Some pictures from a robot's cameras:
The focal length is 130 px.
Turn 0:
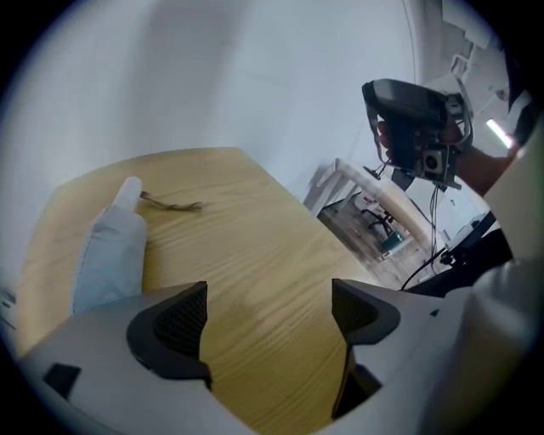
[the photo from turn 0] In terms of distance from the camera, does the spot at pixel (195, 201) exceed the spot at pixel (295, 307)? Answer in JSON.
{"estimate": true}
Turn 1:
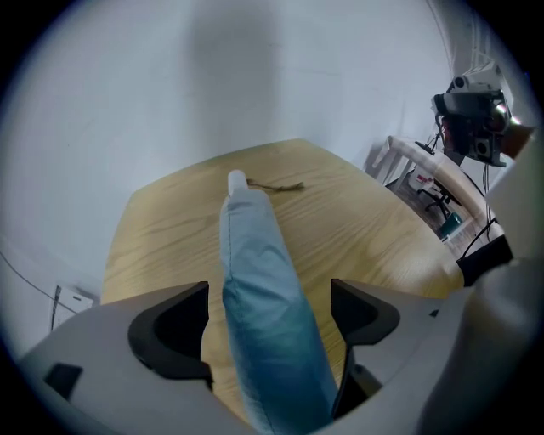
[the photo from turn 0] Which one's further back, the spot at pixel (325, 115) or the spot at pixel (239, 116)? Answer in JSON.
{"estimate": "spot at pixel (325, 115)"}
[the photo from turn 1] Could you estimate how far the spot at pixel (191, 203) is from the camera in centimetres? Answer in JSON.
{"estimate_cm": 22.6}
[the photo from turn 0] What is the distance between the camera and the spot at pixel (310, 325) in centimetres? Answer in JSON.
{"estimate_cm": 11.6}
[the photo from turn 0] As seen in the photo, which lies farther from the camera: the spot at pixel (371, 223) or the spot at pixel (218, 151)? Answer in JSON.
{"estimate": "spot at pixel (371, 223)"}
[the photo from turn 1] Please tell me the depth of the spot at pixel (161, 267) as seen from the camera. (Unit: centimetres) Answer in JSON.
{"estimate_cm": 14.2}
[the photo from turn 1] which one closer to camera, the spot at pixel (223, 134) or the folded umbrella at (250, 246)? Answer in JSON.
{"estimate": "folded umbrella at (250, 246)"}
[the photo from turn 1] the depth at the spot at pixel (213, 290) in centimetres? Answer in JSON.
{"estimate_cm": 12.7}
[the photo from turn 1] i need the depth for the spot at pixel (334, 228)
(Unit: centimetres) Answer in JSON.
{"estimate_cm": 17.9}
